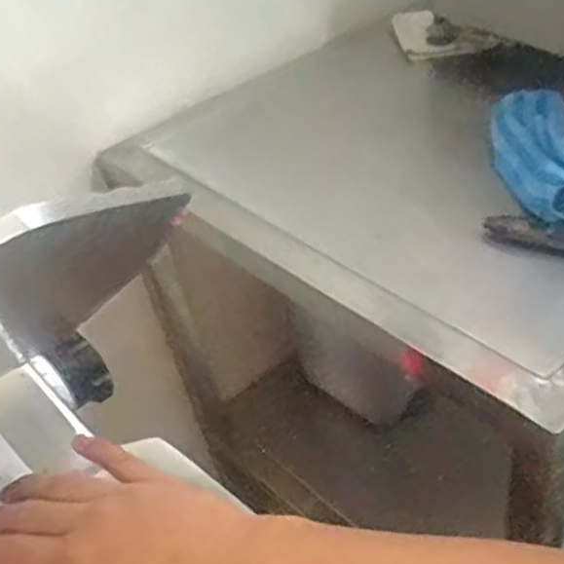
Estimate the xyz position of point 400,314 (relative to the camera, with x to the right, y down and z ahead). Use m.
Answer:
(0.103, 0.029, 0.629)

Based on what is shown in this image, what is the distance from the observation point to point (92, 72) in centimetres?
98.0

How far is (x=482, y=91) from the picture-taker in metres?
1.027

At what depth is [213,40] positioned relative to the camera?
111.0 centimetres

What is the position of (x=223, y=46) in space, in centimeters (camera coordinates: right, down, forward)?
(-7.7, -32.7, 111.8)

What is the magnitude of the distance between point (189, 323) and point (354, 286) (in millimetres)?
510

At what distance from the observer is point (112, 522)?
0.386 meters

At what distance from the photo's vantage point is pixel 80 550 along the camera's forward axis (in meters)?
0.376

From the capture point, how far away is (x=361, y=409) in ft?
3.898

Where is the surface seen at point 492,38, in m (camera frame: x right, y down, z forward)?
(0.291, -0.327, 1.040)

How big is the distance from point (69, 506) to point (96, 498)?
1.5 cm

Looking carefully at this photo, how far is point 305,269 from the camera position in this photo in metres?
0.705

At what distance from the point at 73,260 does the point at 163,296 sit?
51.2 centimetres

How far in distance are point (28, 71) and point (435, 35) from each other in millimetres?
552

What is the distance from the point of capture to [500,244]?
69.5 cm

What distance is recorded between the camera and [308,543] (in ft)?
1.199
